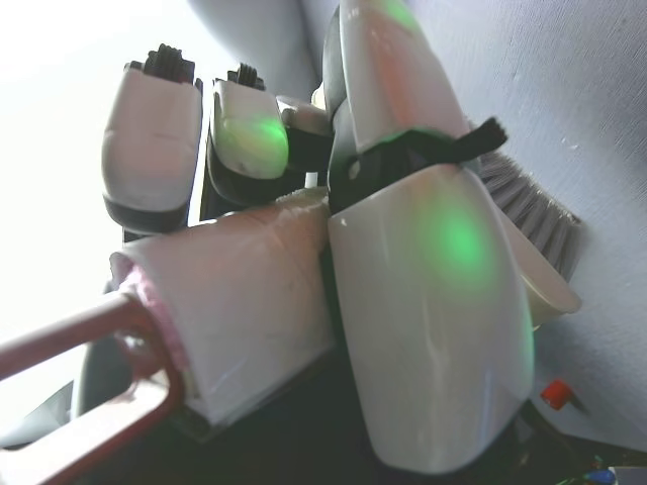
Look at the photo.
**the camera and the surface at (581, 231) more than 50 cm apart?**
no

